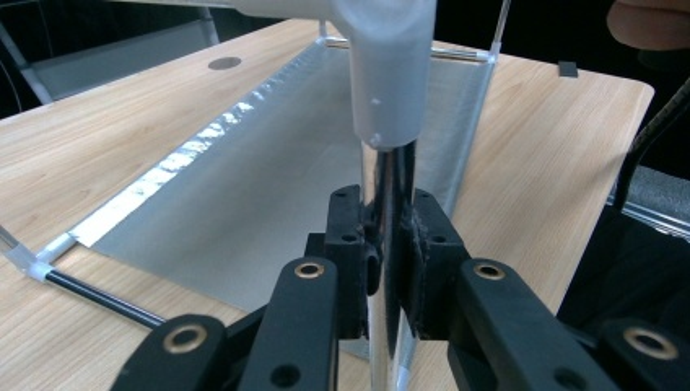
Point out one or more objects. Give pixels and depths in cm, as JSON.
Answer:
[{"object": "wooden counter", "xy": [96, 121], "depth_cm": 41.6}, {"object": "white plastic corner joint", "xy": [389, 74], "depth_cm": 6.4}, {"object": "shiny upright post", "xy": [389, 202], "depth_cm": 8.1}]

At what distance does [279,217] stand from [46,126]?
0.344 m

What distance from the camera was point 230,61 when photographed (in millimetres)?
541

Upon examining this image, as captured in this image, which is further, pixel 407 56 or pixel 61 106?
pixel 61 106

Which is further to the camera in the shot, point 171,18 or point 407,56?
point 171,18

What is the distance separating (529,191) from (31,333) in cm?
36.0

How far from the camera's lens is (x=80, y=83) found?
1.404 m

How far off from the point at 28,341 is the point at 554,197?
372 millimetres

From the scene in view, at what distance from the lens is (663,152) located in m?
1.103

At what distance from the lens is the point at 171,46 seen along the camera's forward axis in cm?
158.9

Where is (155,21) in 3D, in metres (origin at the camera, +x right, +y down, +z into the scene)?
(-0.848, -0.778, 1.571)

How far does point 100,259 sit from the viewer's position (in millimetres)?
254

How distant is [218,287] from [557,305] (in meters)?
0.211

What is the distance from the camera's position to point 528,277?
22.5 centimetres

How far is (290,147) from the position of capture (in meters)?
0.352

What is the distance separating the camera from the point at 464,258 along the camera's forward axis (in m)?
0.077

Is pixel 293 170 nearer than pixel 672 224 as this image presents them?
Yes

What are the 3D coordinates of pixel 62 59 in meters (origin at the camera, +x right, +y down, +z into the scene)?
(-1.095, -0.528, 1.360)
